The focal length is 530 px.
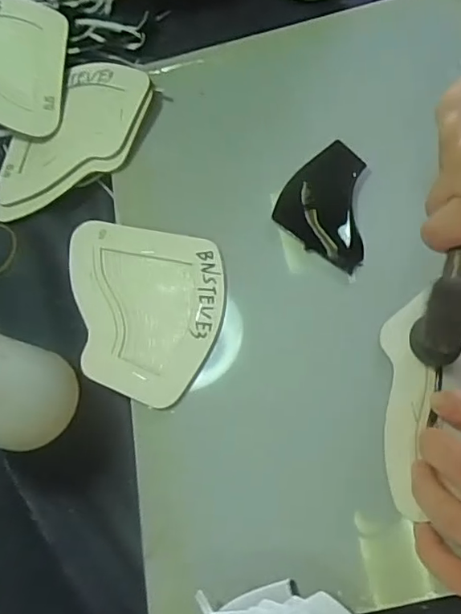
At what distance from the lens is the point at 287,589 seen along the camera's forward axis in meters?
0.28

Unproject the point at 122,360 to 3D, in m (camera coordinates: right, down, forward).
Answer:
(-0.065, 0.034, 0.347)

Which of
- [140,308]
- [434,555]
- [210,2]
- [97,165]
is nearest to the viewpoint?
[434,555]

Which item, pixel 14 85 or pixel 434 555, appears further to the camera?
pixel 14 85

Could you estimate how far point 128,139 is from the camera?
0.41 metres

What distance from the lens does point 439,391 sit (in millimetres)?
282

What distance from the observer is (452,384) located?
11.23 inches

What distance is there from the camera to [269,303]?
33.7cm

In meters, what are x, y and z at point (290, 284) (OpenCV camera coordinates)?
(0.040, -0.014, 0.337)

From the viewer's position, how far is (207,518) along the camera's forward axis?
310 mm

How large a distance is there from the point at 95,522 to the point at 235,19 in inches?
15.50

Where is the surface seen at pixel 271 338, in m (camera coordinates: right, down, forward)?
(0.028, 0.020, 0.334)

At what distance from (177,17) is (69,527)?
40.5cm

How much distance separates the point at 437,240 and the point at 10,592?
322 mm

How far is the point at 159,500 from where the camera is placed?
31.9 cm

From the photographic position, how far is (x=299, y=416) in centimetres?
32.6

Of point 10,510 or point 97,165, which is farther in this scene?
point 97,165

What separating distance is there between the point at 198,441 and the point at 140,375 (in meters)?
0.06

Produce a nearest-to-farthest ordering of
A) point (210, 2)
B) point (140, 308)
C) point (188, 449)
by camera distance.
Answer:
point (188, 449) < point (140, 308) < point (210, 2)

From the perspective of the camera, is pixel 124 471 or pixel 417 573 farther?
pixel 124 471

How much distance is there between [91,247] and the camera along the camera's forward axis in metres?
0.38

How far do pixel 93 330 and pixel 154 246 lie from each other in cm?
6.8

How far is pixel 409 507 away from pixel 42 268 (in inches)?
11.96
